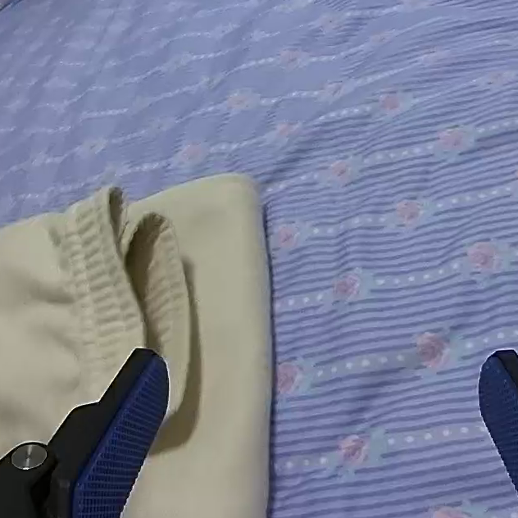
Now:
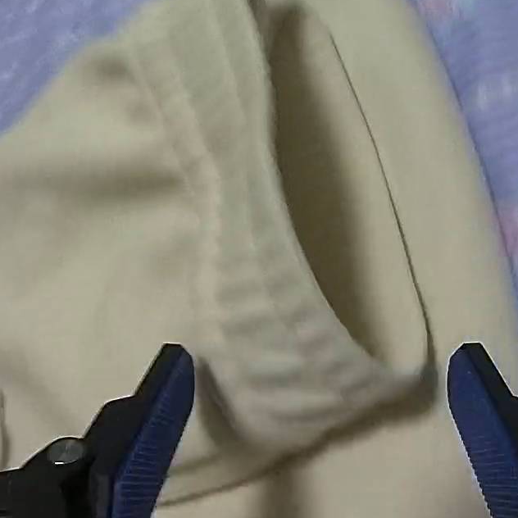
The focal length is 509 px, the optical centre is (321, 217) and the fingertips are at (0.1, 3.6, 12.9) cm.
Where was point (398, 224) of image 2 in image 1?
[204, 360]
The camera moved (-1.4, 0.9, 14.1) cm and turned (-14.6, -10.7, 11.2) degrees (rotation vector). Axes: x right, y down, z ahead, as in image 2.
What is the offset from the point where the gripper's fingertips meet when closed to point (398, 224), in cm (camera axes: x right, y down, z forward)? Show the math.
In image 1: (204, 360)
Lens distortion: too large to triangulate
Estimated depth ≈ 14.9 cm
Right of the camera = (x − centre x) × depth ÷ focal length = (398 − 321) × 14.9 ÷ 509 = 2.3 cm
Down from the camera = (y − centre y) × depth ÷ focal length = (224 − 217) × 14.9 ÷ 509 = 0.2 cm
From the fingertips = (right, down, depth) − fingertips = (2.3, 0.2, 14.9) − (0.1, 3.6, 12.9) = (2.2, -3.4, 2.0) cm
If I closed now, would that point be between the fingertips? no
